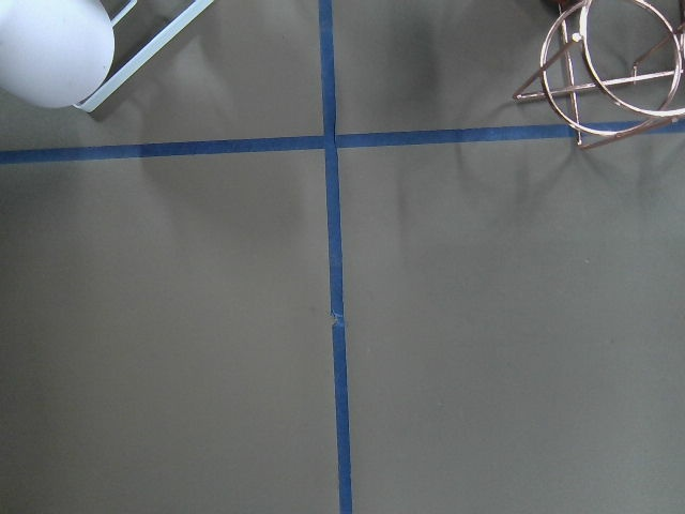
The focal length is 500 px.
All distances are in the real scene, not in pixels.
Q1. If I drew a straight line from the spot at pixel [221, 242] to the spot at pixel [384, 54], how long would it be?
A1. 18.6 cm

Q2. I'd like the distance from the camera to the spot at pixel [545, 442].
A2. 38.4 cm

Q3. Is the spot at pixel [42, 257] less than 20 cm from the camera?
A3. no

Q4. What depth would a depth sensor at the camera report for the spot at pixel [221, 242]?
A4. 38.1 cm

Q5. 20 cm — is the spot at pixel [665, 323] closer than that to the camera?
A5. no

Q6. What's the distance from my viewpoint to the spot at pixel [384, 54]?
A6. 36.7 cm

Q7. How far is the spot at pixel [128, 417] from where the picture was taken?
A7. 39.3 cm

